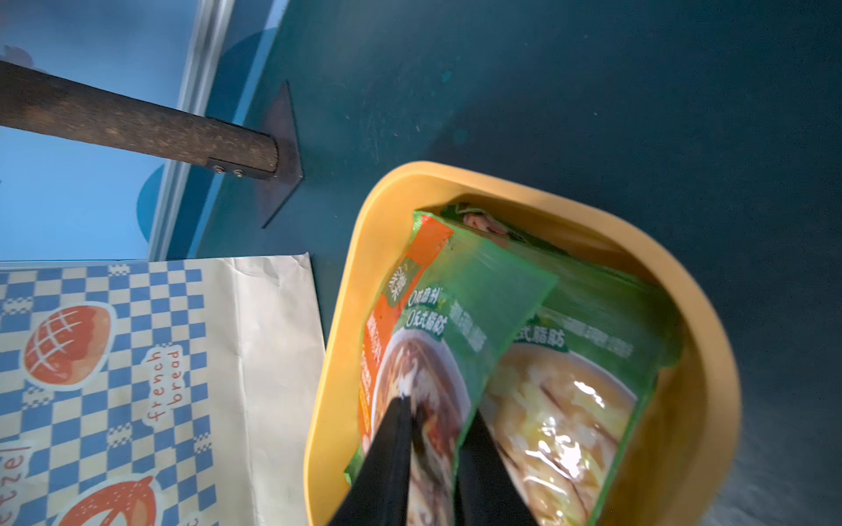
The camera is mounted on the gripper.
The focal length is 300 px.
sideways and up-down end effector shift to the top condiment packet at (x=455, y=309) - 0.010 m right, then 0.034 m up
tool tip to the yellow tray at (x=347, y=319) along axis - 0.088 m
the yellow tray at (x=347, y=319) left-right relation to gripper - left
sensor-to-top condiment packet at (x=455, y=309) distance - 0.088 m
